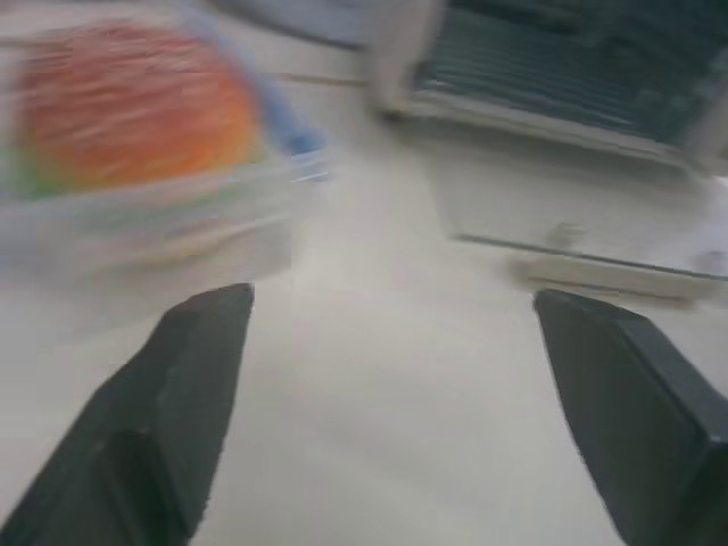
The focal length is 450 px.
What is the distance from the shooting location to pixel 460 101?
10.15 inches

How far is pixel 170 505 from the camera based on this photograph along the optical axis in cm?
6.3

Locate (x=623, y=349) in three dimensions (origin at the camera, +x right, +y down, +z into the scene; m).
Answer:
(0.041, 0.012, 0.071)

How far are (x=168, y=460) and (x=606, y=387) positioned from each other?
0.226ft

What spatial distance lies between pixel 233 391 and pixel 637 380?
0.233 ft

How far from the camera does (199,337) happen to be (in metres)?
0.073

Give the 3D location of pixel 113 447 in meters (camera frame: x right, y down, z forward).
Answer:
(-0.032, 0.022, 0.057)

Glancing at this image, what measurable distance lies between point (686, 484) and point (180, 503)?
7.0 centimetres

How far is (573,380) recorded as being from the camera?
8.5cm

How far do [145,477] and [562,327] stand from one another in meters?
0.079

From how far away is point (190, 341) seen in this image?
0.227ft

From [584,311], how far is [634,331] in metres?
0.012

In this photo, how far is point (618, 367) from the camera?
72mm

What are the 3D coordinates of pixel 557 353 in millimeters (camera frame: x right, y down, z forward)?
(40, 16, 93)

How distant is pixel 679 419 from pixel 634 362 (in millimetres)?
10

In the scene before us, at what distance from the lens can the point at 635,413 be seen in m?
0.067

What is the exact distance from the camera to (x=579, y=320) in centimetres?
8.5

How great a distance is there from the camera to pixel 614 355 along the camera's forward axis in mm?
73
